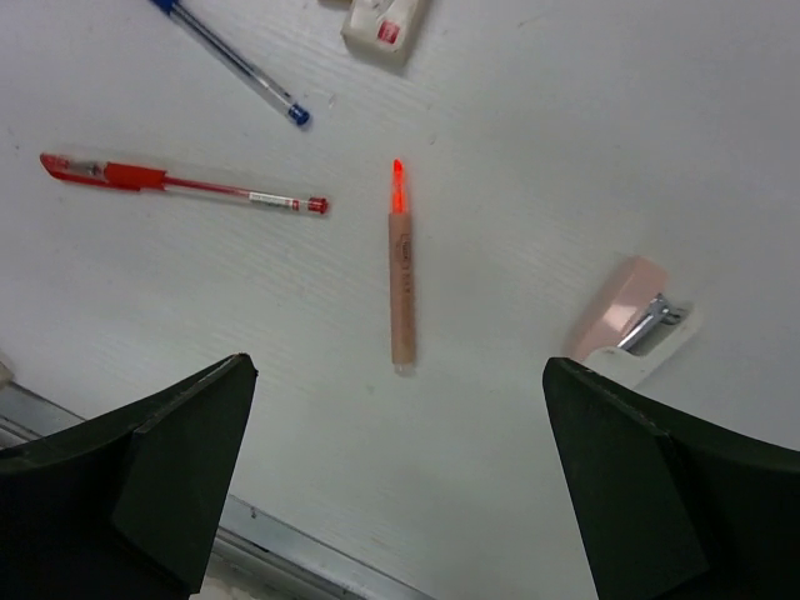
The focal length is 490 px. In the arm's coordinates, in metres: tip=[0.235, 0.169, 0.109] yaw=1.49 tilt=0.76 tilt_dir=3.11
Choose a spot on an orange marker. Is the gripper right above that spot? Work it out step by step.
Orange marker: pixel (400, 269)
Where the gripper would land: (409, 319)
Offset right in the picture: about -0.005 m
Offset up in the picture: about 0.026 m
Picture right, in the arm's axes = (cos(yaw), sin(yaw)) = (cos(1.49), sin(1.49)) = (0.081, 0.997)
Picture up, in the arm's axes = (-sin(yaw), cos(yaw)) = (-0.997, 0.081)
Move = offset right * picture right + offset up * picture up = -0.005 * (0.081, 0.997) + 0.026 * (-0.997, 0.081) = (-0.026, -0.003) m
Target = tip + move = (0.235, 0.169) + (-0.026, -0.003) = (0.209, 0.166) m
Length of the move = sqrt((-0.026)^2 + (-0.003)^2) = 0.026 m
Lined up (within 0.02 m)? 0.026 >= 0.02, so no
